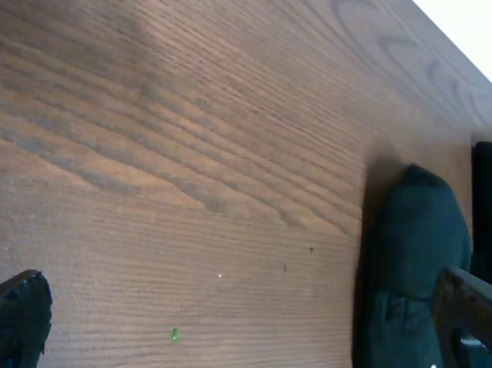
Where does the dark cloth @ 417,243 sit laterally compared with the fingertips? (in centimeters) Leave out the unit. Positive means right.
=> 18.2
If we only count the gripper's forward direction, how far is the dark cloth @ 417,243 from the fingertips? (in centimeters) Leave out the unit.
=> 24.0
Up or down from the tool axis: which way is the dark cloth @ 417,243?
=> down
